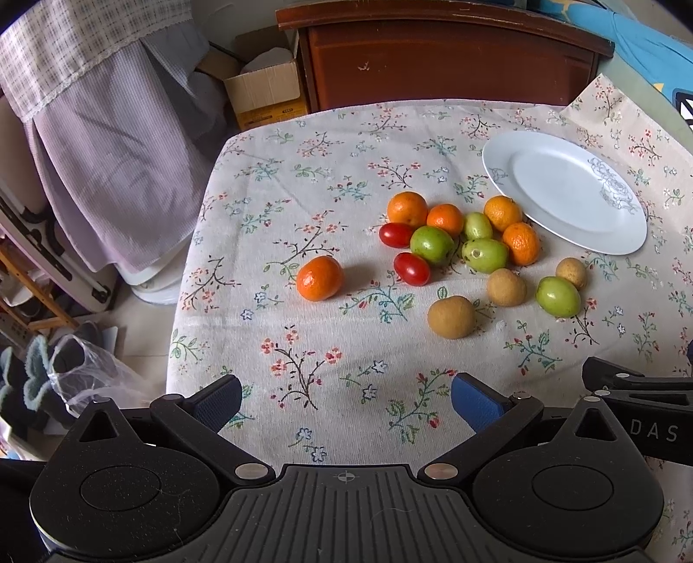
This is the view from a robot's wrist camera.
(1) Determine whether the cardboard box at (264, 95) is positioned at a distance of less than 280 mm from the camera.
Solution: nope
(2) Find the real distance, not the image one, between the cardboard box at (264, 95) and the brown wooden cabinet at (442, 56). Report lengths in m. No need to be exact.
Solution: Close to 0.30 m.
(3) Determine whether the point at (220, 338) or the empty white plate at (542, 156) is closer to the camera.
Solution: The point at (220, 338), it seems.
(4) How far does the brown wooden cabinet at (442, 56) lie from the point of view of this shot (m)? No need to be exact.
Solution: Approximately 0.32 m.
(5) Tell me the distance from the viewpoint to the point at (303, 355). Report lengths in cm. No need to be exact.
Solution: 21 cm.
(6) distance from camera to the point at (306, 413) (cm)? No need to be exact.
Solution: Roughly 18 cm from the viewpoint.
